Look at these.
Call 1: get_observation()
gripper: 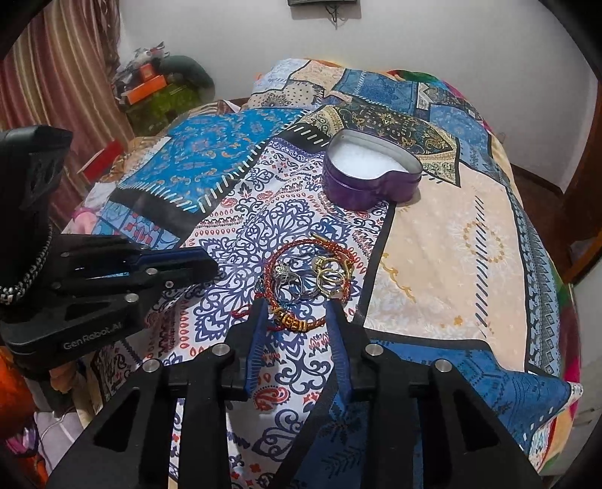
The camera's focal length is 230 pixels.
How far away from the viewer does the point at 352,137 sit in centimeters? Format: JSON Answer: {"value_cm": 23.0}
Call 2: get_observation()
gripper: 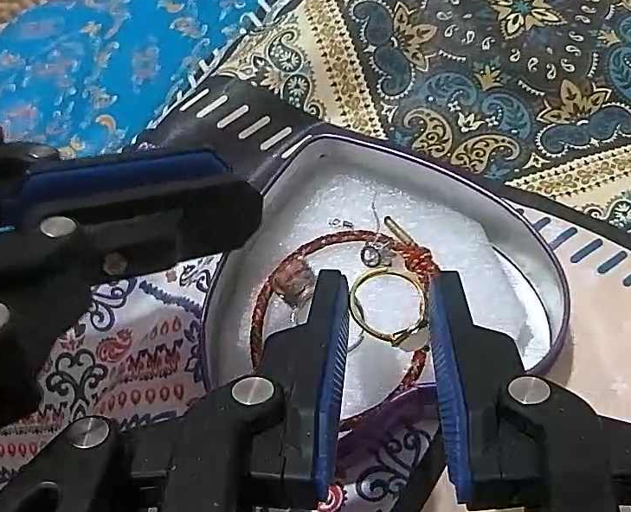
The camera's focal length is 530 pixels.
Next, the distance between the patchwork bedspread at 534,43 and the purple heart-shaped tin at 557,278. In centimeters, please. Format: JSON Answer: {"value_cm": 11.7}
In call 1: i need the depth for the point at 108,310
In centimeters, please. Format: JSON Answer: {"value_cm": 7.7}
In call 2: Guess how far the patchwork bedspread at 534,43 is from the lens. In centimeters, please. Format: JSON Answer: {"value_cm": 19.7}
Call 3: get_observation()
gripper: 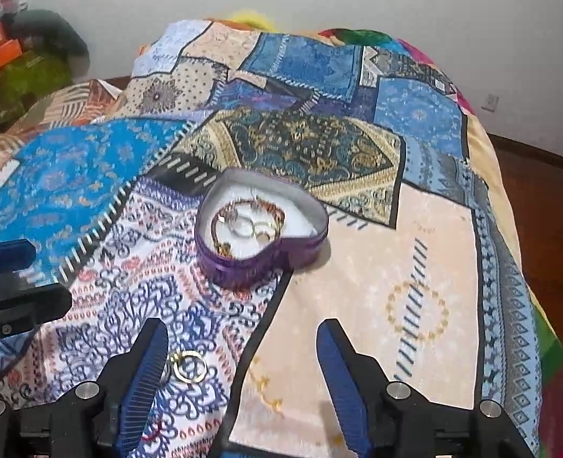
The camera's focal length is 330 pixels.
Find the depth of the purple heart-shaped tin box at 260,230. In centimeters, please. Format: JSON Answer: {"value_cm": 24.5}
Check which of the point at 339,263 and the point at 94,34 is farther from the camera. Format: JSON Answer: {"value": "point at 94,34"}
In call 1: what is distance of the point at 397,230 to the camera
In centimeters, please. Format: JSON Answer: {"value_cm": 17.7}
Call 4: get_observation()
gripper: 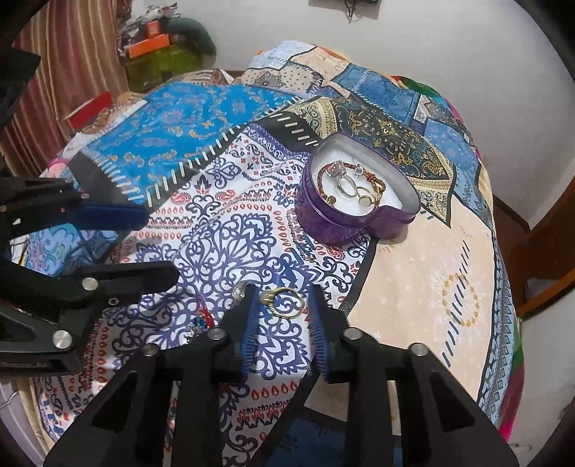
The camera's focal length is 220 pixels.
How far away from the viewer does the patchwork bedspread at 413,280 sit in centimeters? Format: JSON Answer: {"value_cm": 15.2}
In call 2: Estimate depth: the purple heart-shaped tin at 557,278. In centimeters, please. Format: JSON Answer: {"value_cm": 13.4}
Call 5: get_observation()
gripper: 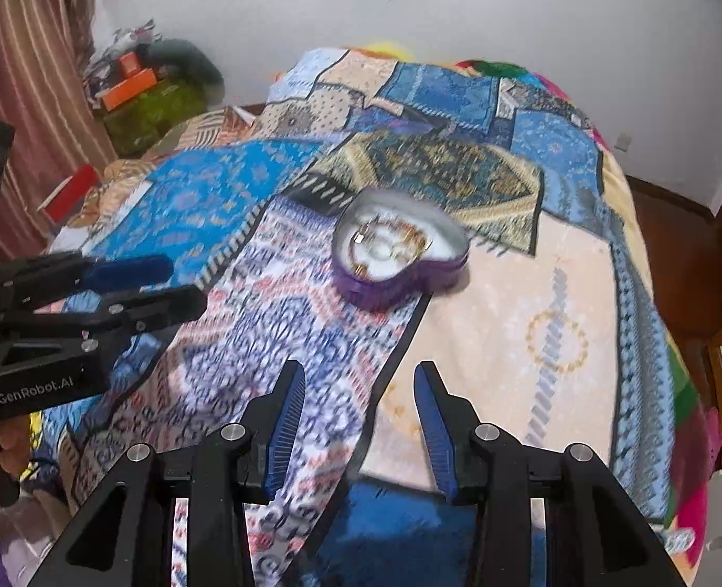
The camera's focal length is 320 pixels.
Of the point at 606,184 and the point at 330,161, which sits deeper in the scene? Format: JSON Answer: {"value": "point at 606,184"}
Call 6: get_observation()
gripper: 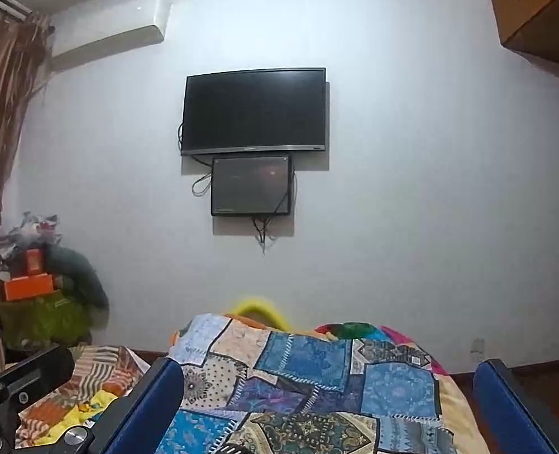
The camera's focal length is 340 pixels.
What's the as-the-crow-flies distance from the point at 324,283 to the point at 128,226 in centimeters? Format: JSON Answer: {"value_cm": 111.7}
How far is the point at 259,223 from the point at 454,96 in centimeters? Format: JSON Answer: {"value_cm": 123.7}
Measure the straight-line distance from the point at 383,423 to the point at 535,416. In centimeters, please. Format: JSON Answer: {"value_cm": 55.7}
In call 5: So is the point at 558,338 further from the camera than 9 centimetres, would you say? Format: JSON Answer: {"value": true}
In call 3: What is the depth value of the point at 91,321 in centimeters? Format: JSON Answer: {"value_cm": 21.2}
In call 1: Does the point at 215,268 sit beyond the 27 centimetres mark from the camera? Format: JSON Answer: {"value": false}
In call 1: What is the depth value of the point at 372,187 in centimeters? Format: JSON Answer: {"value_cm": 18.1}
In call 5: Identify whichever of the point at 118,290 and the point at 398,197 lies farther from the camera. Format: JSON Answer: {"value": "point at 398,197"}
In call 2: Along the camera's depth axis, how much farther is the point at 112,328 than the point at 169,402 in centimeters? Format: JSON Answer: {"value_cm": 3.7}
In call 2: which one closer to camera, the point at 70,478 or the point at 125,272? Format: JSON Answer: {"value": "point at 70,478"}
